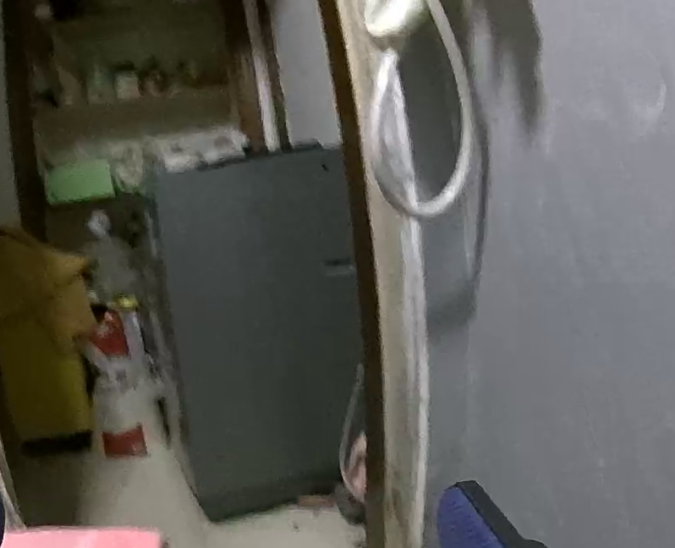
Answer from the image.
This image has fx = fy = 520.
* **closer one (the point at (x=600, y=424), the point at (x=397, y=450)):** point at (x=600, y=424)
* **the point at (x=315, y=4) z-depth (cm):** 135.1
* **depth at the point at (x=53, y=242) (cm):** 167.7
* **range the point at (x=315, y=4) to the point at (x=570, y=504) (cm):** 134.4
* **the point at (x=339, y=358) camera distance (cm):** 122.8
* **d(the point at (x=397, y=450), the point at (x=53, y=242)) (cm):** 143.9
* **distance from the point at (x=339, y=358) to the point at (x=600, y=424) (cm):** 72.3
